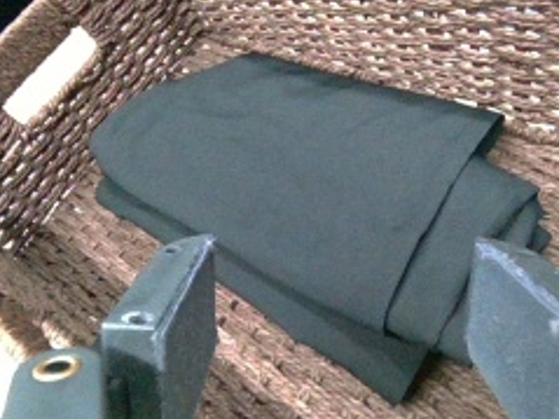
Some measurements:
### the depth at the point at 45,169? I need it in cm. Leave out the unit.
39

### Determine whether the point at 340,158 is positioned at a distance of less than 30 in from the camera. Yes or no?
Yes

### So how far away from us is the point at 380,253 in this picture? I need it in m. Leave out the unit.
0.23

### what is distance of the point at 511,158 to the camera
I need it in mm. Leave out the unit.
296

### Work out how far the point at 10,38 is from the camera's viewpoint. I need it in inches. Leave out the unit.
13

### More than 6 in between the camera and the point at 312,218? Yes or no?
Yes

